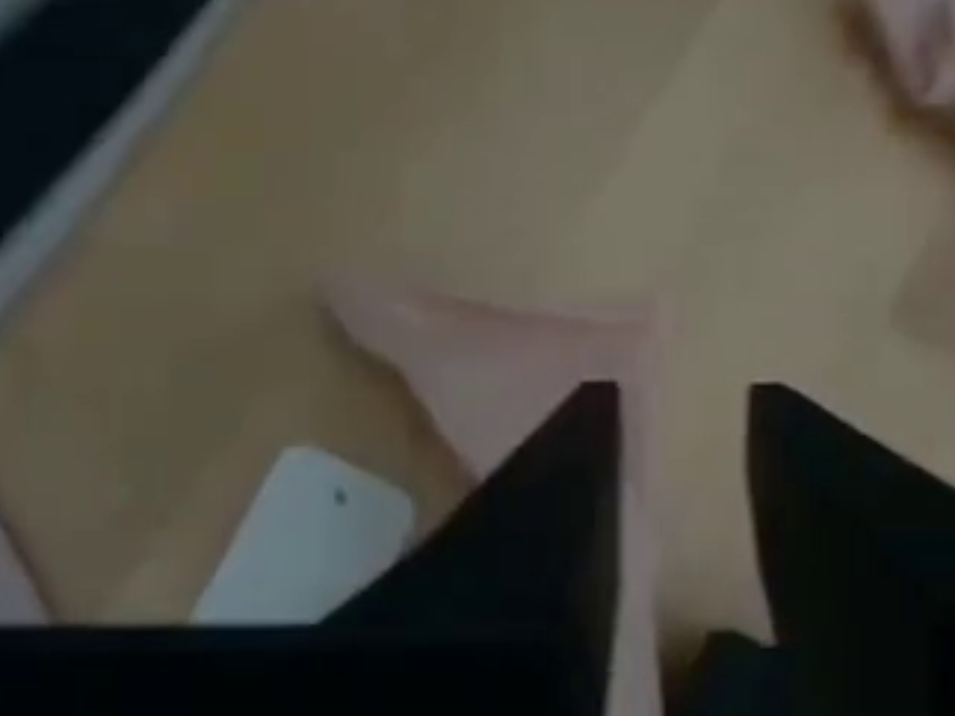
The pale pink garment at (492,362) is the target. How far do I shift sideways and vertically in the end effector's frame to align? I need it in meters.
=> 0.039 meters left, then 0.053 meters down.
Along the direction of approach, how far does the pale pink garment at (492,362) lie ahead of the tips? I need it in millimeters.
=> 129 millimeters.
